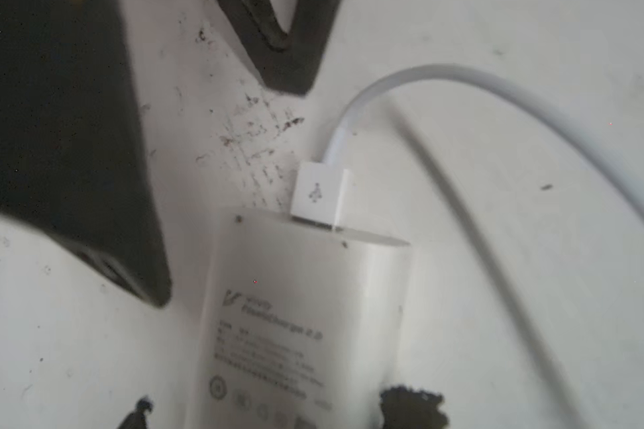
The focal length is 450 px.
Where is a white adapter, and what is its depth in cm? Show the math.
Position in the image: (304, 292)
Endpoints: (197, 363), (380, 391)
Span in pixels = √((380 − 197)² + (391 − 363)²) = 185 px
Physical span ≈ 4.3 cm
Depth = focal length × physical span / span in pixels = 450 × 4.3 / 185 = 10.5 cm
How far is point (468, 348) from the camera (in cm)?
10.3
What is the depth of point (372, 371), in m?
0.09
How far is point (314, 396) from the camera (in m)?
0.09
